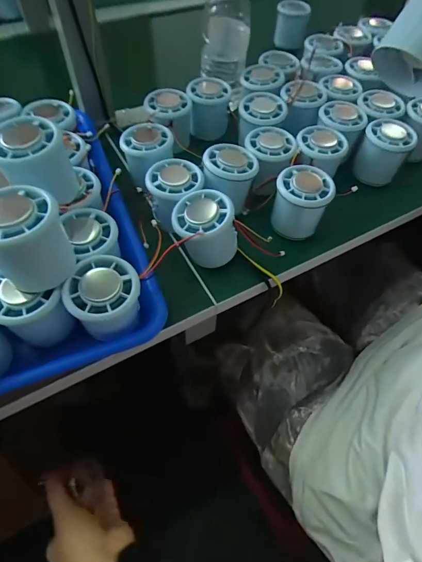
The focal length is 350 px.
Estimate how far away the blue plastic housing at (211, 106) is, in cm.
45.6
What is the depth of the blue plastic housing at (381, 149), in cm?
41.5
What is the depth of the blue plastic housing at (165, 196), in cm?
36.2
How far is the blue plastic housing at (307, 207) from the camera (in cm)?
35.9
